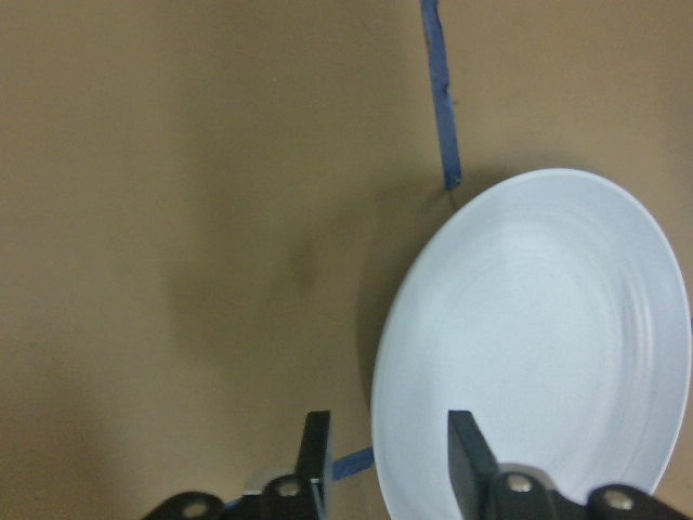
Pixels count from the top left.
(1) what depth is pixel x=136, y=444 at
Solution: 211 millimeters
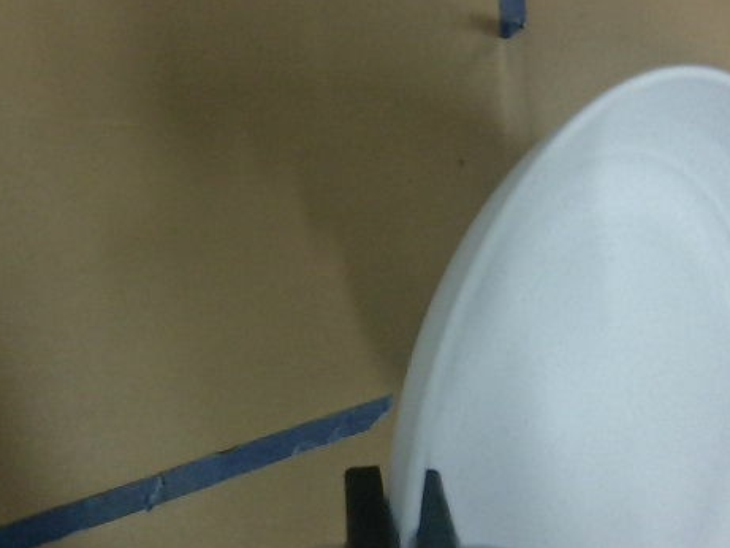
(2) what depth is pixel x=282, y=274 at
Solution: 222 millimeters
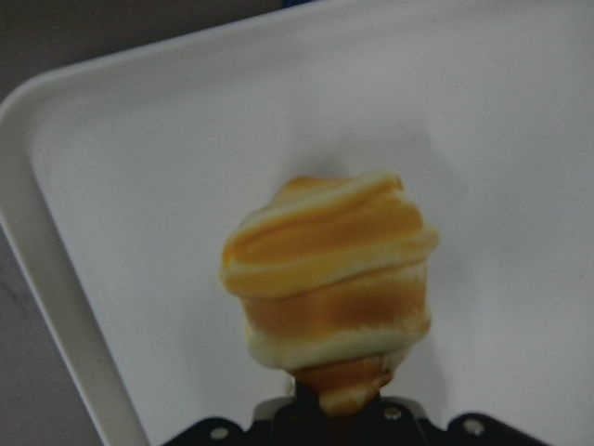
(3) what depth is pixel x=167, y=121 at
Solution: 143 millimeters
